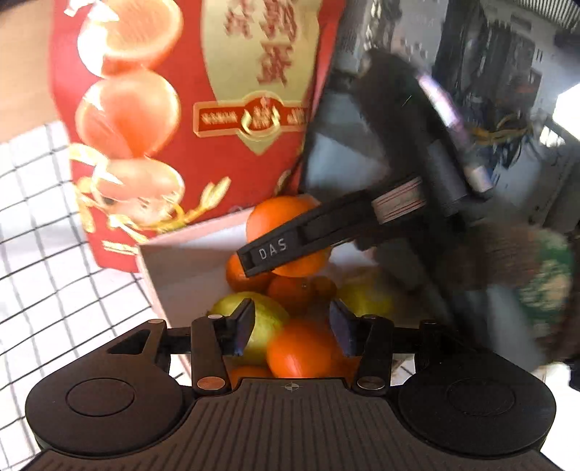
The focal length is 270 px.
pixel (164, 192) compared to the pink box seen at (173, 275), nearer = pixel (164, 192)
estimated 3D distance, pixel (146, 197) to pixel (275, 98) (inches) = 5.6
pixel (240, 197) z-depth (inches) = 10.2
